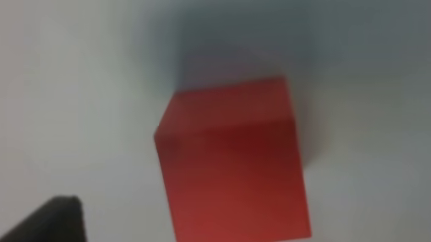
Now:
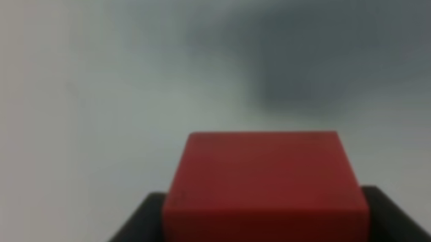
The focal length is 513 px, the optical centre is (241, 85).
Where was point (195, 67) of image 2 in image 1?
out of view
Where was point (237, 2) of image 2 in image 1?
out of view
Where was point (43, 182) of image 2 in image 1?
out of view
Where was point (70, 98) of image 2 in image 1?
out of view
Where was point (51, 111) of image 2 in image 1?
out of view
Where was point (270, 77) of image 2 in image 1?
out of view
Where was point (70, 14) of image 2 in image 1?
out of view
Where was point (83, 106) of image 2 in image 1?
out of view
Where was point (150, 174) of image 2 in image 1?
out of view
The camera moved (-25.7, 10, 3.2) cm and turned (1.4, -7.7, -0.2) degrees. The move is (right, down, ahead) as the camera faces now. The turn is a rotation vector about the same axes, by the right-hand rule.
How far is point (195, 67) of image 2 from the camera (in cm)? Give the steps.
Same point in image 1: out of view, so can't triangulate
Depth by eye ≈ 22.2 cm
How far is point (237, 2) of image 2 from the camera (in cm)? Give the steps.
Same point in image 1: out of view, so can't triangulate
Depth by eye ≈ 21.4 cm
